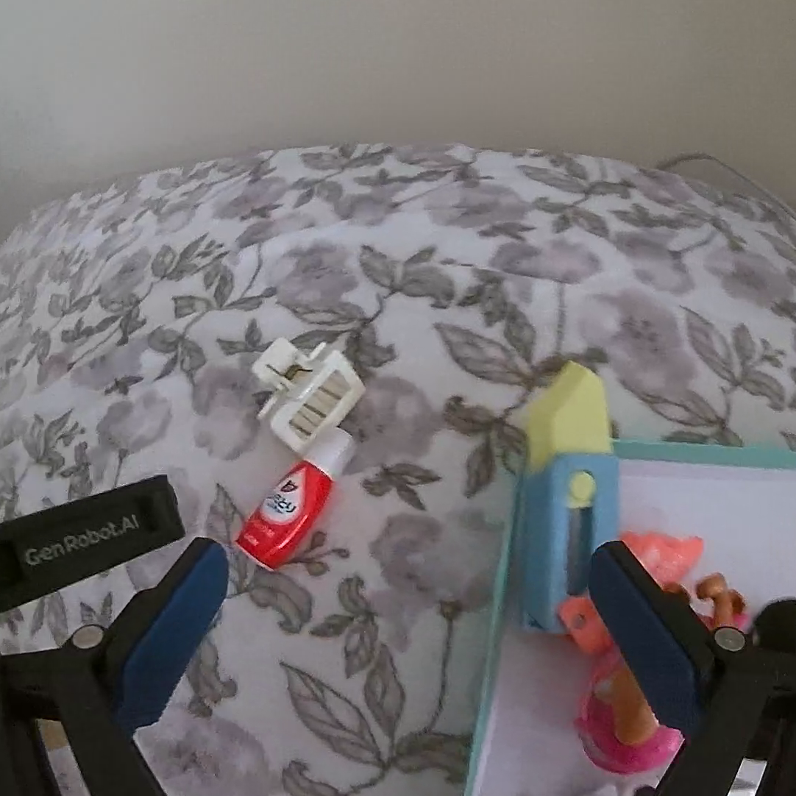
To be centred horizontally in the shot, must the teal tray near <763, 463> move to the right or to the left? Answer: Left.
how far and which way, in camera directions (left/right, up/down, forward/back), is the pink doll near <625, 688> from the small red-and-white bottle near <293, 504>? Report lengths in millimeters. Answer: Right 121 millimeters; down 46 millimeters; back 86 millimeters.
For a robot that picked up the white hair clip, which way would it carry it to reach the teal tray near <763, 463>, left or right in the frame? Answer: Right.
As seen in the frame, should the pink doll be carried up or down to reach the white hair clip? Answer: Up.
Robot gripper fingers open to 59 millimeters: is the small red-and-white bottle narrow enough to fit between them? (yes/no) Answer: Yes.
